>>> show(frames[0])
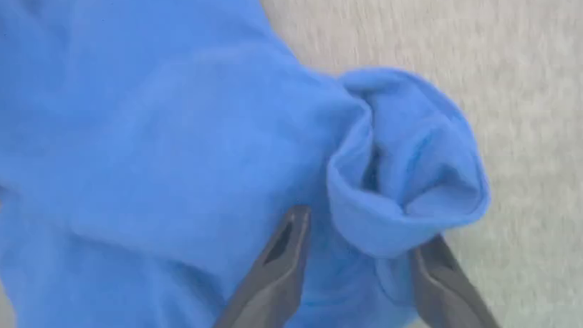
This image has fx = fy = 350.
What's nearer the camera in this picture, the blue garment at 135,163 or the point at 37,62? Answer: The blue garment at 135,163
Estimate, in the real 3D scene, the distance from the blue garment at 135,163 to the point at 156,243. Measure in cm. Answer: 3.2 centimeters
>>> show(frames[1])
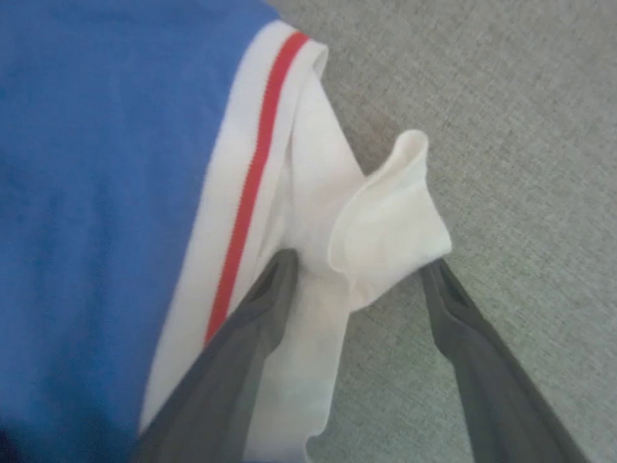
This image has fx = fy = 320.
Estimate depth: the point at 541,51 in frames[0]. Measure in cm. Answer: 11.2 centimeters
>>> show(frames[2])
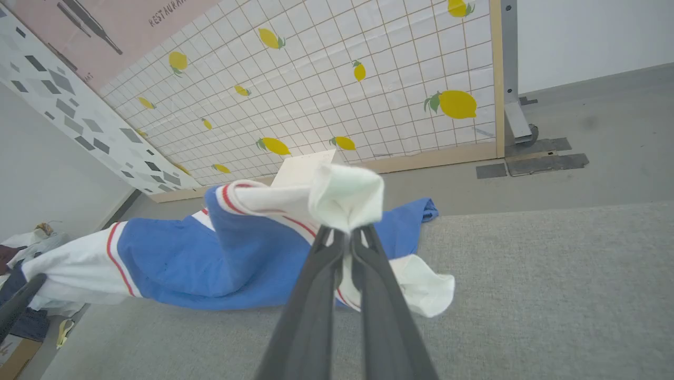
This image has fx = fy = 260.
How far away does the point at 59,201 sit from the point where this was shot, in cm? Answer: 146.9 centimeters
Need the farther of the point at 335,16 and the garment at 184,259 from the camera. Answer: The point at 335,16
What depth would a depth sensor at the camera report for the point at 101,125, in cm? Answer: 106.7 centimeters
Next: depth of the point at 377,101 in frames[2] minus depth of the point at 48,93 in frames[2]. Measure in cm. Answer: -30.0 centimeters
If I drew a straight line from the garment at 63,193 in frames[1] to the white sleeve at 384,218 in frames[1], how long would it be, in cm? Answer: 9.0 centimeters
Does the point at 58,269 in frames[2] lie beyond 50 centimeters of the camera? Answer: No
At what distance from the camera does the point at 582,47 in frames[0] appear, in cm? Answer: 10.8 centimeters
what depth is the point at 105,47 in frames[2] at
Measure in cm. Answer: 75.4 centimeters
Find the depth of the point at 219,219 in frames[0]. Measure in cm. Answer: 12.0 centimeters
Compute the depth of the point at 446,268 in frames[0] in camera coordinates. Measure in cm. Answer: 7.9 centimeters
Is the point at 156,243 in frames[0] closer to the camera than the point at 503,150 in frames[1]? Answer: No
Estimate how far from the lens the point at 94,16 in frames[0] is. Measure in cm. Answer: 17.5 centimeters
